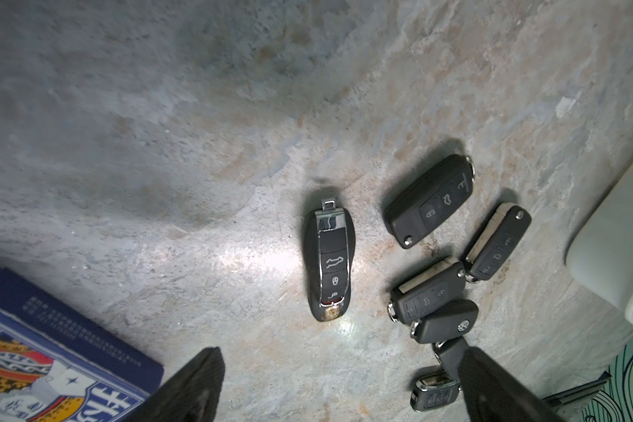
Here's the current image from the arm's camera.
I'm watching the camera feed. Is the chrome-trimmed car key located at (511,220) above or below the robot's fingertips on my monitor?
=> Above
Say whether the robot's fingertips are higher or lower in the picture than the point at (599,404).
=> Higher
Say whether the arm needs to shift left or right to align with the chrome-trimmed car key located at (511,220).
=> right
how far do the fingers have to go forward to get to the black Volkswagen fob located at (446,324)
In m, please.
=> 0.087
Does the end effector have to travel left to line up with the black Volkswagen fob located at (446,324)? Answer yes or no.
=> No
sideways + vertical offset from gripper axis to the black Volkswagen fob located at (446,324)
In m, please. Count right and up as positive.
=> [0.092, -0.082]
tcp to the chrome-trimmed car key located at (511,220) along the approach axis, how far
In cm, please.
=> 10.3
